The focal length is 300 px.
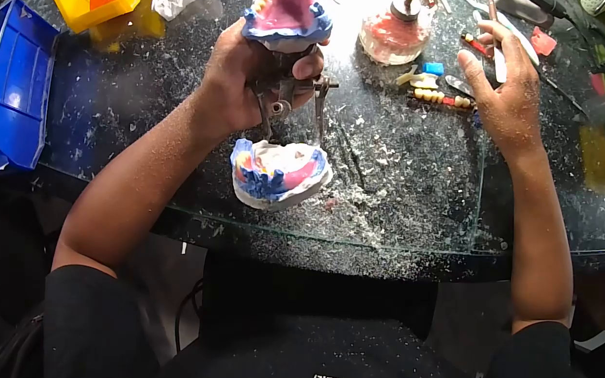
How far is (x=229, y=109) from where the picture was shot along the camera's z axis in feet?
0.756

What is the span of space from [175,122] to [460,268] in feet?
1.058

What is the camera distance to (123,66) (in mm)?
294

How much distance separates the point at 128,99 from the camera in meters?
0.293

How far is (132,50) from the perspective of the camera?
0.968 feet

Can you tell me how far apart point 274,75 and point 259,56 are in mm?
23

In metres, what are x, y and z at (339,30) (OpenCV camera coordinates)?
(0.041, -0.176, 0.298)

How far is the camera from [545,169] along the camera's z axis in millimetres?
224

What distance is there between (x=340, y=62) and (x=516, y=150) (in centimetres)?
20.4

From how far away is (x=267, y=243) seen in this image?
0.291 meters

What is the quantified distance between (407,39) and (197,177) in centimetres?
25.0

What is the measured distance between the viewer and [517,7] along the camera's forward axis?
0.290m

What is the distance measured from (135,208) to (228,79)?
0.461 feet

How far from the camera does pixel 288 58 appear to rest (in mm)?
220

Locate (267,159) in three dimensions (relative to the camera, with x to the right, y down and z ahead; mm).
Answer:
(-25, -21, 211)

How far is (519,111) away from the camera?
0.215m

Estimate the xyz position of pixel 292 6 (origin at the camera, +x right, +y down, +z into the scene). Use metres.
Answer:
(-0.009, -0.138, 0.197)

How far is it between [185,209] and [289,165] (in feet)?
0.479
